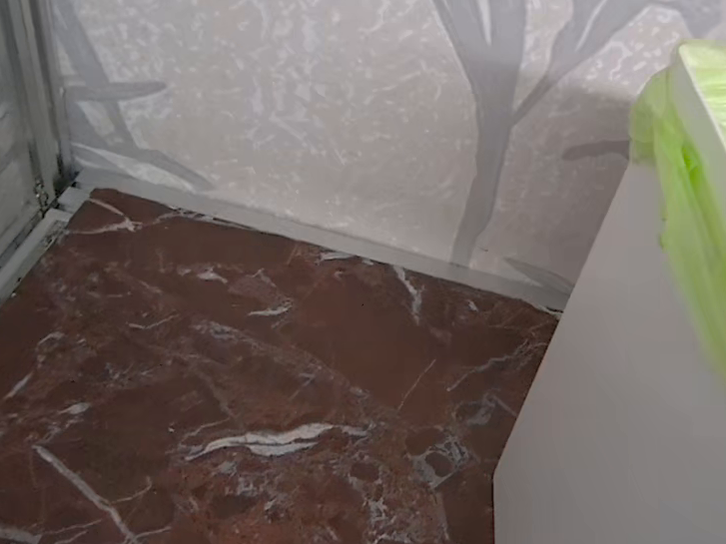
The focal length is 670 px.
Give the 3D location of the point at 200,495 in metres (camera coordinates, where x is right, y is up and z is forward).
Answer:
(-0.101, -0.132, 0.452)

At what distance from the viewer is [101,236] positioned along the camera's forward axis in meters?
0.587

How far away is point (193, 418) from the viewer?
0.487m

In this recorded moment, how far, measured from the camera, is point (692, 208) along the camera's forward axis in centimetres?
20.7

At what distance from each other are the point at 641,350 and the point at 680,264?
0.072 metres

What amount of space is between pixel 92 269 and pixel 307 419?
21.2cm

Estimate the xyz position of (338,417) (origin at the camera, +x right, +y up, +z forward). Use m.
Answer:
(-0.015, -0.098, 0.504)

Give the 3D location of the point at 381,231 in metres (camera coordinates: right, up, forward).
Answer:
(0.021, 0.038, 0.646)

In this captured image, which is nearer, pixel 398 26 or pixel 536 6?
pixel 536 6

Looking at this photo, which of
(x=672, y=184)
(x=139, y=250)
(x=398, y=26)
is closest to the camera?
(x=672, y=184)

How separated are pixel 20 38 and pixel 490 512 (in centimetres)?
49.3

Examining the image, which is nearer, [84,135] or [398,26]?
[398,26]

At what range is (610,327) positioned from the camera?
29.8 cm

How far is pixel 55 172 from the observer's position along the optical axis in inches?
25.32

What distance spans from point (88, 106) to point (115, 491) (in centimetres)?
32.7

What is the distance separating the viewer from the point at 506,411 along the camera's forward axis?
52.6 cm

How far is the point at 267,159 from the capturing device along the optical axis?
620 millimetres

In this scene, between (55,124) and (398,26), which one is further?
(55,124)

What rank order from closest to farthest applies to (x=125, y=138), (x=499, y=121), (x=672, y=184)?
(x=672, y=184)
(x=499, y=121)
(x=125, y=138)

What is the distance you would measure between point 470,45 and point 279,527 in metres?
0.351

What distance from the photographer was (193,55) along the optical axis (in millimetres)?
564

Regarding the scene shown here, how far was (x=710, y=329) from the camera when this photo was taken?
0.181 metres

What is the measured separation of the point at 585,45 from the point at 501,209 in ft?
0.528
